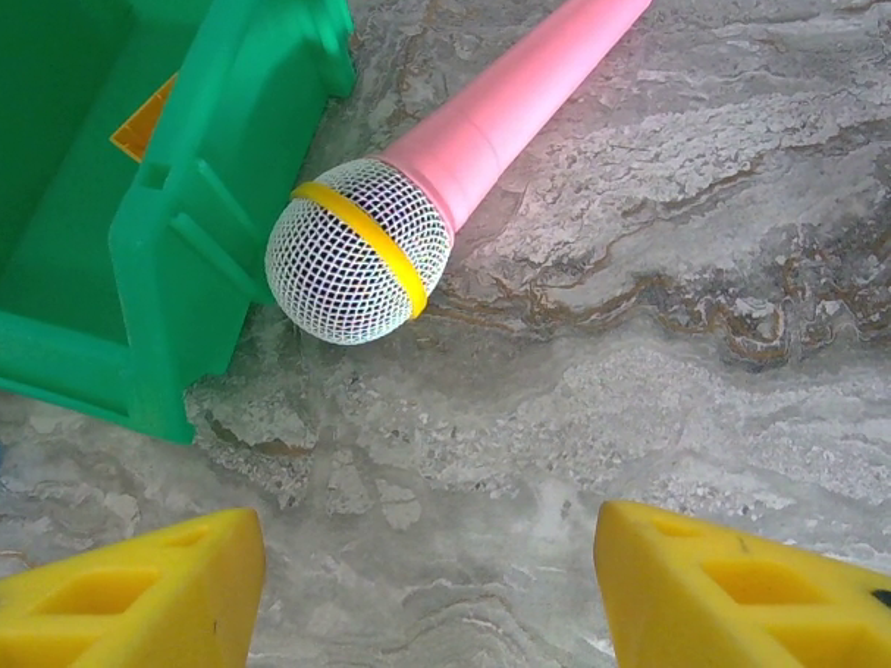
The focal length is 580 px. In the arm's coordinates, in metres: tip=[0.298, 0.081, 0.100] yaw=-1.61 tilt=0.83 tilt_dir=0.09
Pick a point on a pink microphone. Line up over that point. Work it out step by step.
Pink microphone: at (466, 154)
Where the gripper would land: (468, 537)
Offset right in the image ≈ 0.007 m
Offset up in the image ≈ 0.108 m
Image right, in the arm's axes = (cos(yaw), sin(yaw)) = (cos(-1.61), sin(-1.61)) = (-0.039, -0.999)
Image up, in the arm's axes = (-sin(yaw), cos(yaw)) = (0.999, -0.039)
Move = offset right × image right + offset up × image up = 0.007 × (-0.039, -0.999) + 0.108 × (0.999, -0.039) = (0.108, -0.011) m
New position = tip + move = (0.298, 0.081) + (0.108, -0.011) = (0.406, 0.070) m
Distance to move = √(0.108² + (-0.011)²) = 0.109 m
Lined up to begin with (within 0.02 m)? 0.109 ≥ 0.02, so no
